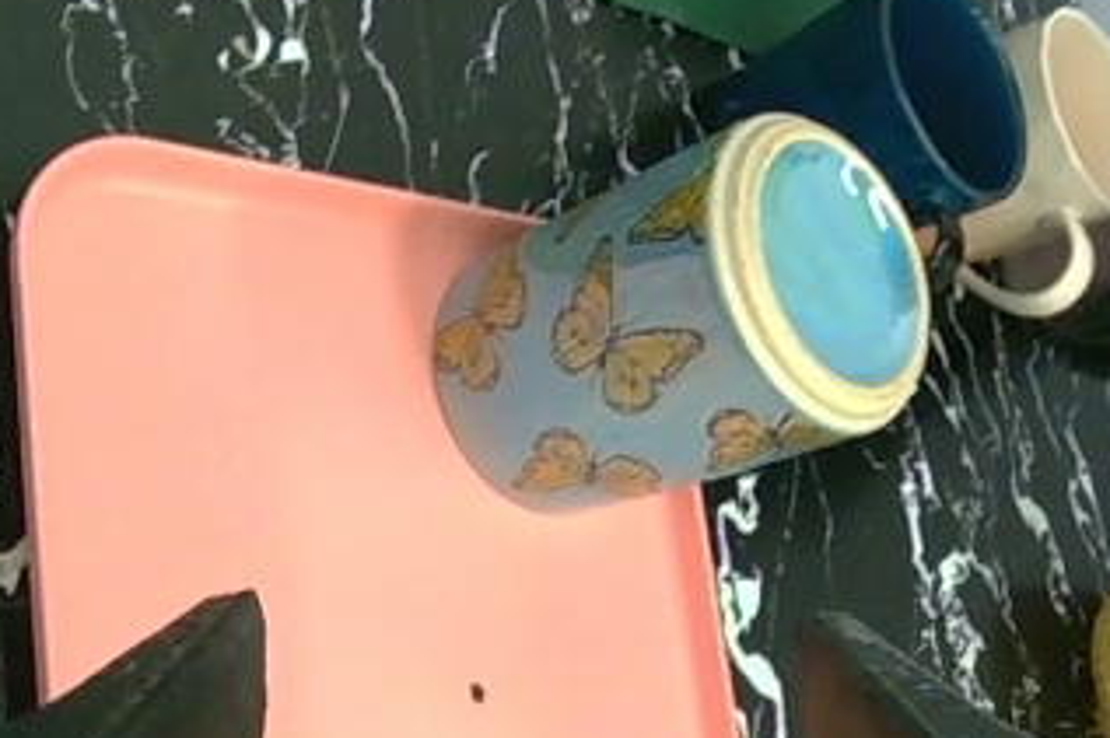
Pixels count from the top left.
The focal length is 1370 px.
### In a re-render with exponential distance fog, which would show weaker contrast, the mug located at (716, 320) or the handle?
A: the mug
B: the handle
B

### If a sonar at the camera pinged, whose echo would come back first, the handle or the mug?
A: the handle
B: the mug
B

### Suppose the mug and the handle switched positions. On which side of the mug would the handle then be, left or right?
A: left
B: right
A

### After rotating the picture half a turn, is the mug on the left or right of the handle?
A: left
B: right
B

